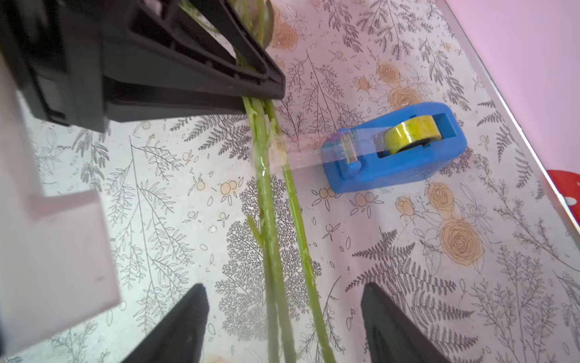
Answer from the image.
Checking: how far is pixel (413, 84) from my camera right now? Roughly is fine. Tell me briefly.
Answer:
It's about 278 mm away.
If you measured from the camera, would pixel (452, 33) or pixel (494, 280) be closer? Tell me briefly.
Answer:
It looks like pixel (494, 280) is nearer.
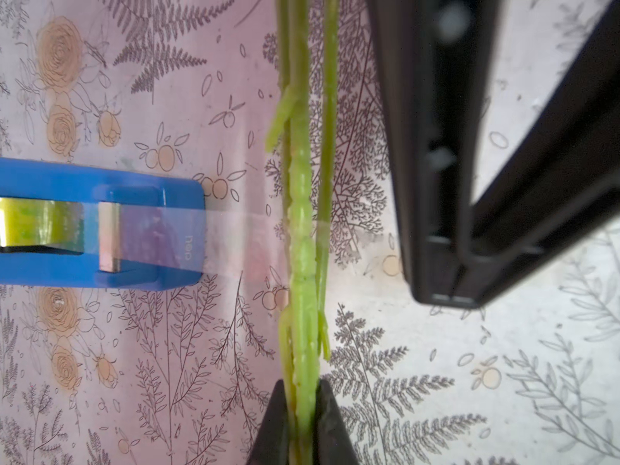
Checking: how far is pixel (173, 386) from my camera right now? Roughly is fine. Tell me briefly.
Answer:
It's about 144 mm away.
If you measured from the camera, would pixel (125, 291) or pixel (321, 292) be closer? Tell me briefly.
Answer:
It looks like pixel (321, 292) is nearer.
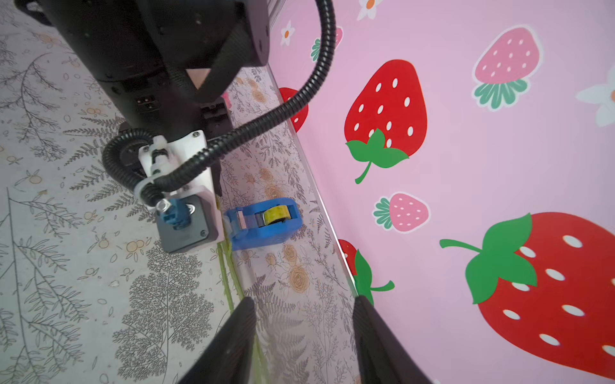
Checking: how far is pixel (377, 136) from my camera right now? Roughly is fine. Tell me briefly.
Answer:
It's about 430 mm away.
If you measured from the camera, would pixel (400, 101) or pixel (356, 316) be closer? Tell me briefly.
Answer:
It looks like pixel (356, 316) is nearer.
